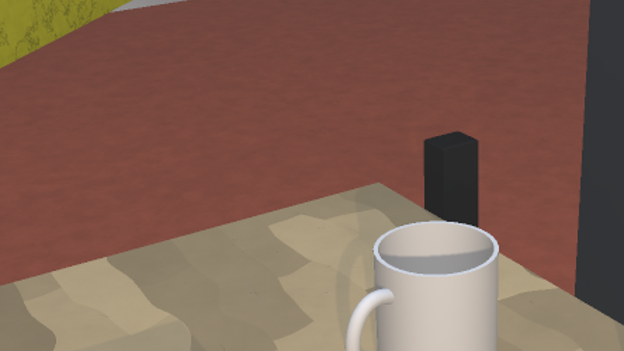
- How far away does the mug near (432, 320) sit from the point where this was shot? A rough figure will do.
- about 662 millimeters
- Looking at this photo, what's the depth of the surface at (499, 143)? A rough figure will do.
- about 2916 millimeters
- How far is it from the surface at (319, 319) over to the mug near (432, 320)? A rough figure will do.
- about 182 millimeters
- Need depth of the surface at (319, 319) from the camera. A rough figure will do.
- about 827 millimeters
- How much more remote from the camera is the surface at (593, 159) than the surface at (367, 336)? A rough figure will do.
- about 420 millimeters
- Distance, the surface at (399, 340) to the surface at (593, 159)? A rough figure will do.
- about 622 millimeters
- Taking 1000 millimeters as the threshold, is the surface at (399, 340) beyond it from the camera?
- nope
